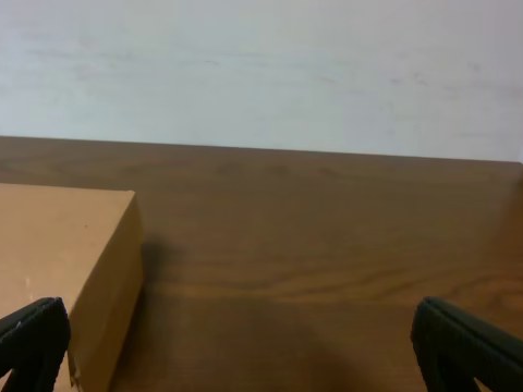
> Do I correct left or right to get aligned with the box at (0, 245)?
Left
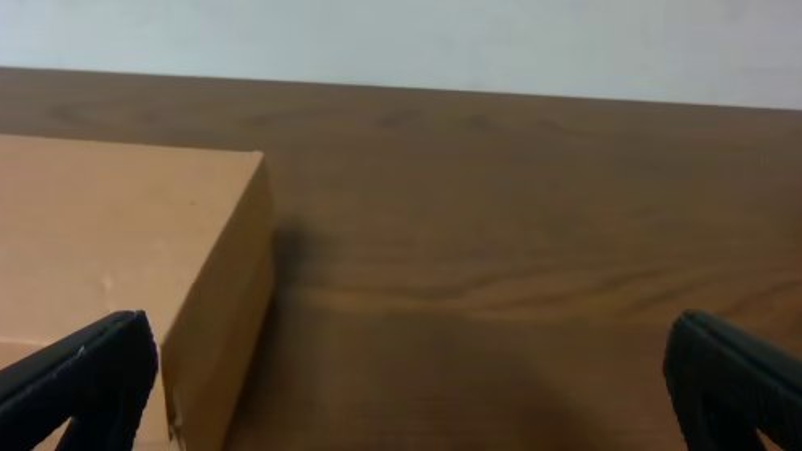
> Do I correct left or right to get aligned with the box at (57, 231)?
Left
